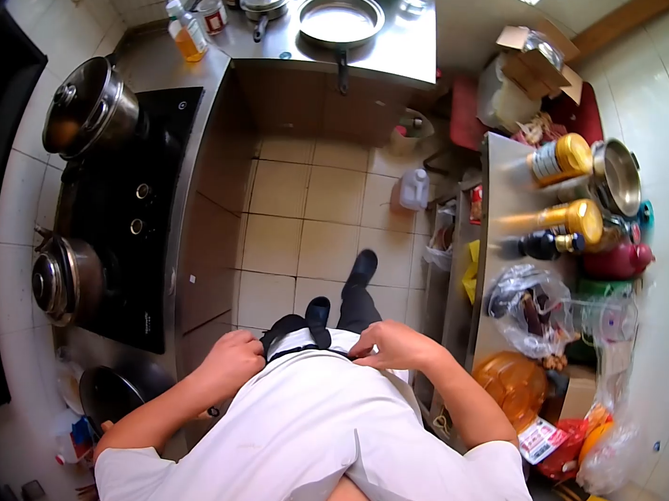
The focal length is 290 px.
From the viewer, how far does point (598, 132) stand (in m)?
0.759

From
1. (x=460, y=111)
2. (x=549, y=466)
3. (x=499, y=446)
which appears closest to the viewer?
(x=499, y=446)

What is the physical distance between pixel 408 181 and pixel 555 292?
85.9cm

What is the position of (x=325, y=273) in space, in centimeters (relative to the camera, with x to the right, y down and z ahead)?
(-4.9, 11.7, 151.1)

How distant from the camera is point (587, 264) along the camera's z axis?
27.72 inches

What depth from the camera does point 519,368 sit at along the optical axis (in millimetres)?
652

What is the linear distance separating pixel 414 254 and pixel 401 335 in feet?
3.861

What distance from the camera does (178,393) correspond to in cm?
33.6

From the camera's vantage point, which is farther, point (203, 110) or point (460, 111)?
point (460, 111)

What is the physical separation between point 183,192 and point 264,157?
2.903 ft

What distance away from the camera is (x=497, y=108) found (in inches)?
37.58

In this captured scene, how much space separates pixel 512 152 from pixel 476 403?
82.7cm

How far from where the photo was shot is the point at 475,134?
1.136 meters

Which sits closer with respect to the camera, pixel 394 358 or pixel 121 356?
pixel 394 358

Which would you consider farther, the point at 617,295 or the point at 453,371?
the point at 617,295

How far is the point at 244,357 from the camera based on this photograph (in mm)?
415

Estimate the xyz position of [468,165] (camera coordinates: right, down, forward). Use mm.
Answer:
(695, -457, 1356)

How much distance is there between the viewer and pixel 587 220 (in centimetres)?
56.3

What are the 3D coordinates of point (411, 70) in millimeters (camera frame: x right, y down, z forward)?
(218, -558, 741)

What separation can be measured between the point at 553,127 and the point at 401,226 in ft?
3.101

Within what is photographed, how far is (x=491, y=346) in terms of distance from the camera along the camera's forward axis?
2.375 ft

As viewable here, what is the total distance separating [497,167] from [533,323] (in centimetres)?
52.2

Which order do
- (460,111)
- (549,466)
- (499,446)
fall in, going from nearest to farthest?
1. (499,446)
2. (549,466)
3. (460,111)
